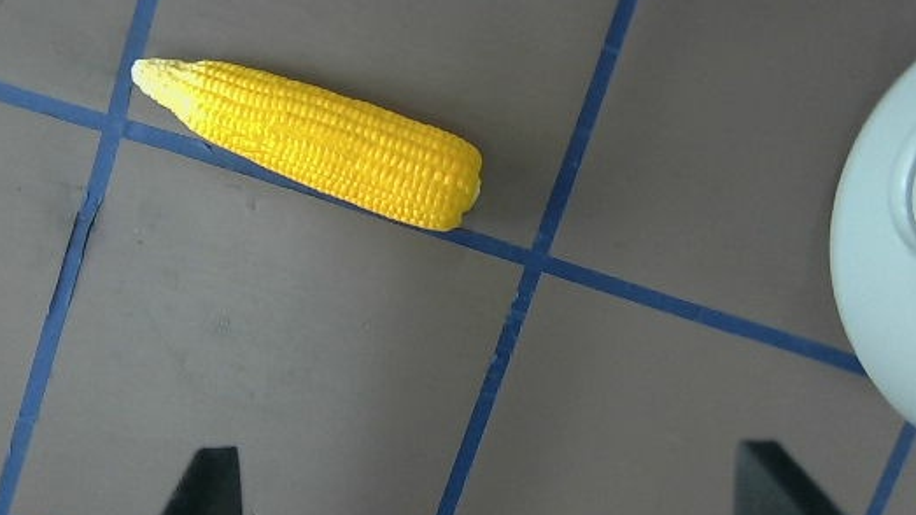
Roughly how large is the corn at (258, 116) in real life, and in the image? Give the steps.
Real span ≈ 18.4 cm
Edge pixels: (132, 70), (476, 196)
Span in the image = √((476 - 132)² + (196 - 70)²) = 366 px
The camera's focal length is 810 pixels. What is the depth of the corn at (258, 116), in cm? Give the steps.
Depth = focal length × real span / span in the image = 810 × 18.4 / 366 = 40.7 cm
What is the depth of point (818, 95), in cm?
44.3
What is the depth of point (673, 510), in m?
0.470
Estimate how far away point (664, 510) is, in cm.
47.0
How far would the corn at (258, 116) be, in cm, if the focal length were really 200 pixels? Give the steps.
Depth = focal length × real span / span in the image = 200 × 18.4 / 366 = 10.1 cm
